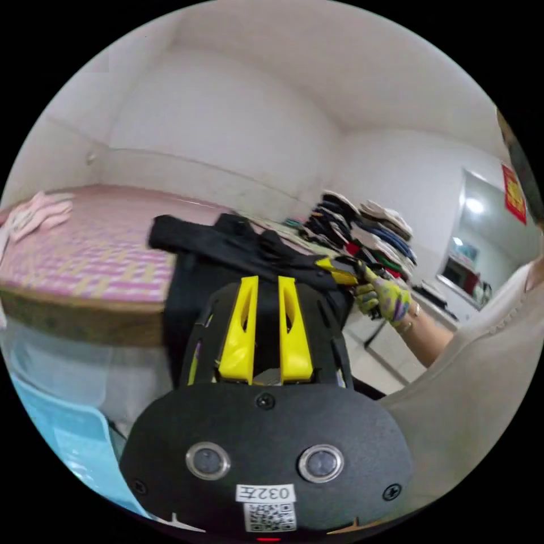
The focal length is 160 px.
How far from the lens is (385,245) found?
2.407 feet

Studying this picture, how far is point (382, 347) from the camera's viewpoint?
129.2 centimetres

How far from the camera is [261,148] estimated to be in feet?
5.388

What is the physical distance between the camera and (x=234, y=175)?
5.677 ft

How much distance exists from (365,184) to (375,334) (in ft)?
6.180

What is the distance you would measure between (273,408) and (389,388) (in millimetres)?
1639

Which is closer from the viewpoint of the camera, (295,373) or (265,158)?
(295,373)

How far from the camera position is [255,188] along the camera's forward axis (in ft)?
6.206

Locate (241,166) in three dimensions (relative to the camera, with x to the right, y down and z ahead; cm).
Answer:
(-39.0, -138.3, 169.8)

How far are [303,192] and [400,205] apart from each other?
4.406 ft

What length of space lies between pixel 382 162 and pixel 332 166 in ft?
2.602

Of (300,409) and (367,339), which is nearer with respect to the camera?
(300,409)

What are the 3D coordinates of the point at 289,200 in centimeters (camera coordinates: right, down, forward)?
(23.4, -109.0, 211.8)

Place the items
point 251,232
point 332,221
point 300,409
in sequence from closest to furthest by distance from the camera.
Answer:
point 300,409, point 251,232, point 332,221

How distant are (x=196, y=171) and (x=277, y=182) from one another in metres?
1.065

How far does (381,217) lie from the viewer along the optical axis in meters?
0.700

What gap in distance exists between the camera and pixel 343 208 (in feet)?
3.326

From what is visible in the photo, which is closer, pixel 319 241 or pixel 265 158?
pixel 319 241

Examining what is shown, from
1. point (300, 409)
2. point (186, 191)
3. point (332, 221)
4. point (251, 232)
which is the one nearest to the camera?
point (300, 409)

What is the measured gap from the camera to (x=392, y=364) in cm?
116.4

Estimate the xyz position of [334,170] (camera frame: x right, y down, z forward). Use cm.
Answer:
(98.4, -170.5, 209.5)

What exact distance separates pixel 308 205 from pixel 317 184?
36.7cm

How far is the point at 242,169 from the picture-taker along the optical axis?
171.9 centimetres
